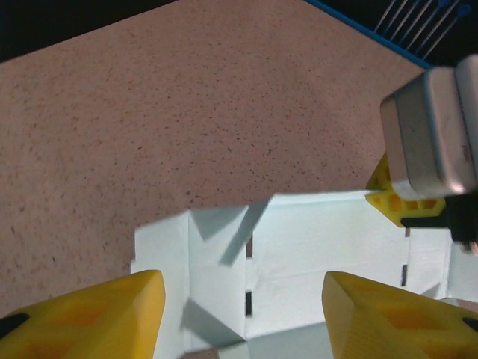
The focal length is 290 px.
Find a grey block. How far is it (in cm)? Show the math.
Location: (429, 127)
Opposite edges: (413, 80), (437, 197)
Size in pixels = √((437 - 413)² + (197 - 80)²) = 119 px
Real size ≈ 3.9 cm
Depth = focal length × real size / size in pixels = 290 × 3.9 / 119 = 9.5 cm
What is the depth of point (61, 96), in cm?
30.6
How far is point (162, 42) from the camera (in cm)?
39.9
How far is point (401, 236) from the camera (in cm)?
24.2
